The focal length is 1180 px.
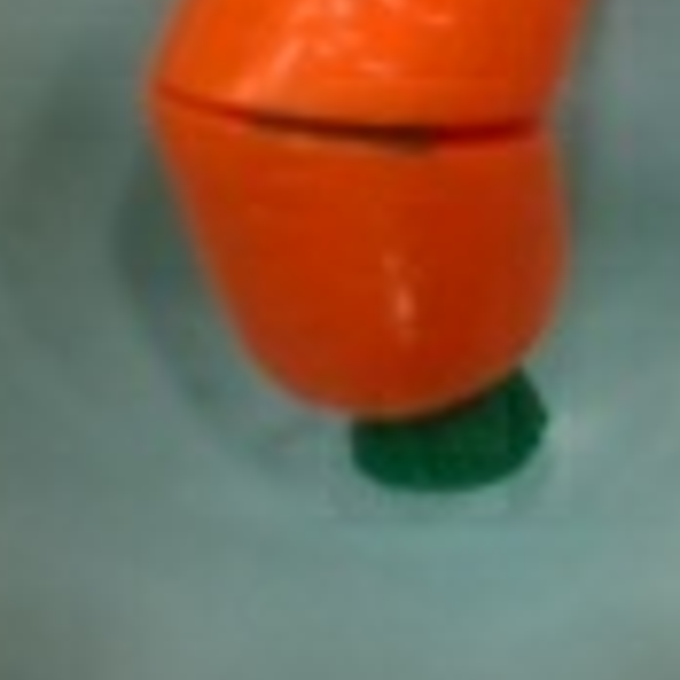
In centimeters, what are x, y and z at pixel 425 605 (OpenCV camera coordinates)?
(0.9, 2.9, 13.0)

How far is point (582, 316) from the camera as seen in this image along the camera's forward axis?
0.444ft

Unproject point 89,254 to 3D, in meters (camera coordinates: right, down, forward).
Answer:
(-0.027, -0.009, 0.129)

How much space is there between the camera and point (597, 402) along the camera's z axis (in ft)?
0.45

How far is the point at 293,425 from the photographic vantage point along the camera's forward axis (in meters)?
0.14

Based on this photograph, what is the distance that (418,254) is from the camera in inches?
3.88

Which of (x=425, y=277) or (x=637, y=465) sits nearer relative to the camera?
(x=425, y=277)

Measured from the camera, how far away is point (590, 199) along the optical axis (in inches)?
5.18

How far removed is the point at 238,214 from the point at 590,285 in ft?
0.17

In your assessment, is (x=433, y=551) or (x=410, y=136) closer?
(x=410, y=136)

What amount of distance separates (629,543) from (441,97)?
2.41 inches

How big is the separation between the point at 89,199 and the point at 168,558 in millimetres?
39

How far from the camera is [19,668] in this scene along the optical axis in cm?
10.8

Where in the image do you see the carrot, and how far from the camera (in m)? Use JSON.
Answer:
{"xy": [371, 121], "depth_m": 0.092}

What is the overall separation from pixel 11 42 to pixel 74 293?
0.087 ft

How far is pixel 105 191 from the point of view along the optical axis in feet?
0.42

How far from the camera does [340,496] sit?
138 mm

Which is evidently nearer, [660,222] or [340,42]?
[340,42]
